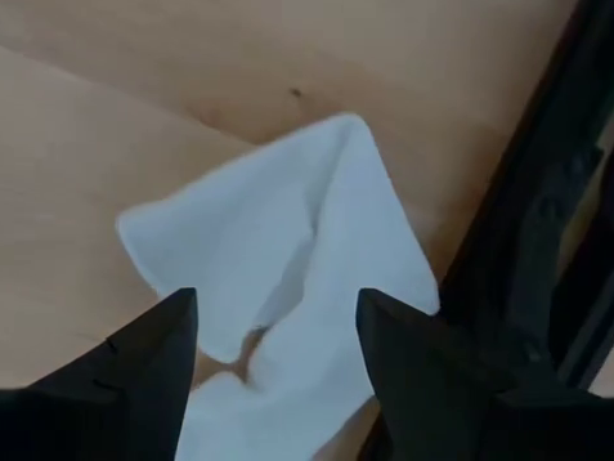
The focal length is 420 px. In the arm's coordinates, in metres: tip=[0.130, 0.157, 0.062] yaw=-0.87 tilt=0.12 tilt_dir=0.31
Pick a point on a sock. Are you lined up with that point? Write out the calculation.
Sock: at (294, 276)
Spot straight below the gripper: (267, 243)
Error right in the picture: about 0.010 m
Error up in the picture: about -0.014 m
Picture right, in the arm's axes = (cos(yaw), sin(yaw)) = (cos(-0.87), sin(-0.87)) = (0.645, -0.764)
Picture up, in the arm's axes = (-sin(yaw), cos(yaw)) = (0.764, 0.645)
Move = error right * picture right + error up * picture up = 0.010 * (0.645, -0.764) + (-0.014) * (0.764, 0.645) = (-0.004, -0.017) m
Goal = tip + move = (0.130, 0.157) + (-0.004, -0.017) = (0.126, 0.140) m
Distance to move = sqrt((-0.004)^2 + (-0.017)^2) = 0.017 m
Lined up (within 0.02 m)? 0.017 < 0.02, so yes
